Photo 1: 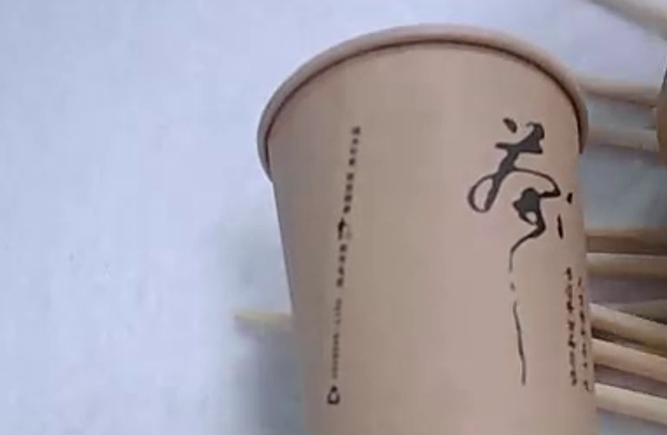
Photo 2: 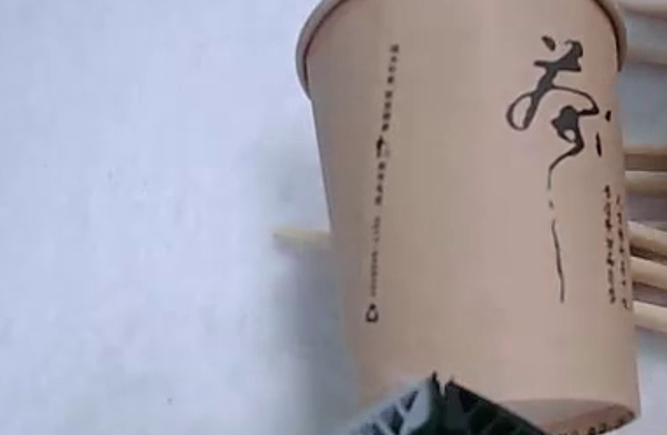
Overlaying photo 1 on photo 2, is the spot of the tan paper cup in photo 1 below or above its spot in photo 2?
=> below
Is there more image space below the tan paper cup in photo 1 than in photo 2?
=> no
